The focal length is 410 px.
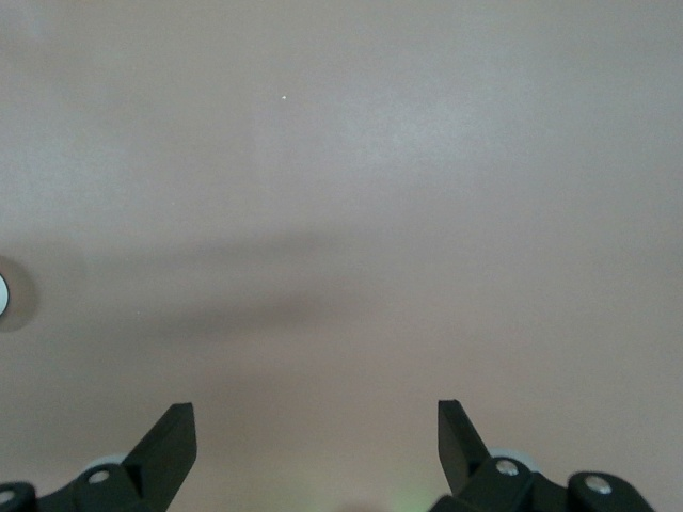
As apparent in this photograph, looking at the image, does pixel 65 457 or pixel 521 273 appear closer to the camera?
pixel 521 273

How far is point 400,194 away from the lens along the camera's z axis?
1.962 ft

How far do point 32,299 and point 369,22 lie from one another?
648 mm

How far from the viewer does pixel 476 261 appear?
2.021ft

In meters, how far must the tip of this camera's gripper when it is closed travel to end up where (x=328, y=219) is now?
0.46

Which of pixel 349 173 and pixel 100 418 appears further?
pixel 100 418

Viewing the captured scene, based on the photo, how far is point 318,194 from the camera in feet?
1.96

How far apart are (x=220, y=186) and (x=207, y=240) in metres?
0.08

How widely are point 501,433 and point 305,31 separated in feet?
2.23

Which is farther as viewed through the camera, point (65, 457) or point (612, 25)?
point (65, 457)

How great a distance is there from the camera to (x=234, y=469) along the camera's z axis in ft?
2.25

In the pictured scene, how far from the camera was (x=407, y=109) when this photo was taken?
0.57 meters

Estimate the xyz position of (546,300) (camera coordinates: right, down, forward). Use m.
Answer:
(0.309, 0.065, 0.626)

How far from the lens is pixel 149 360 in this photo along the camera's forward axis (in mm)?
651

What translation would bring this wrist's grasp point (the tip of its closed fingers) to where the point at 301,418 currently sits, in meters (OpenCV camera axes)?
(-0.058, 0.201, 0.504)

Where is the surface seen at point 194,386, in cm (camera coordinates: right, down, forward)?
(-23.9, 20.7, 65.8)

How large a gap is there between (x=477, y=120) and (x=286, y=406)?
52.4 cm

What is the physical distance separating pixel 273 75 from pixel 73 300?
0.46 meters

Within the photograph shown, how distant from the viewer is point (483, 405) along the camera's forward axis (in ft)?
2.17

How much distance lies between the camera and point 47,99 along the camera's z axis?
22.76 inches

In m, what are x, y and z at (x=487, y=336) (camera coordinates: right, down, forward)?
(0.221, 0.122, 0.638)

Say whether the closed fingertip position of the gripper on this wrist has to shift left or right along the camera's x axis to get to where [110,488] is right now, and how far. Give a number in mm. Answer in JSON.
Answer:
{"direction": "left", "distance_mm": 46}

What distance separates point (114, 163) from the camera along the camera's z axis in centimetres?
59.4

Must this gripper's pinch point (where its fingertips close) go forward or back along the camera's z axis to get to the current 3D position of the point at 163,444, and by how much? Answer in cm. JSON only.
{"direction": "back", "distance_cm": 4.0}

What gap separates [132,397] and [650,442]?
84.5 cm
